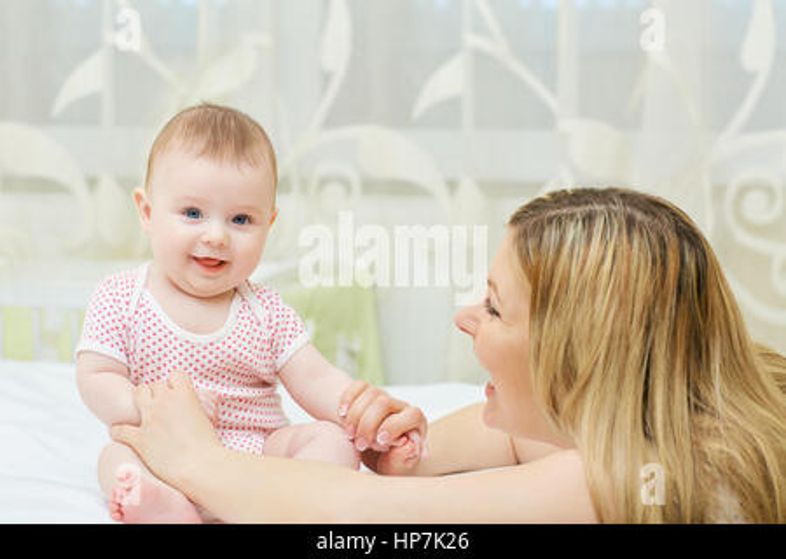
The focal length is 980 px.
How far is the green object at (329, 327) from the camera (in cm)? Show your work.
Endpoints: (282, 298), (375, 298)
Real size ≈ 20.8 cm
Apparent size = 375 − 282 = 93 px
Distance from the camera = focal length × real size / apparent size = 980 × 20.8 / 93 = 219.2 cm
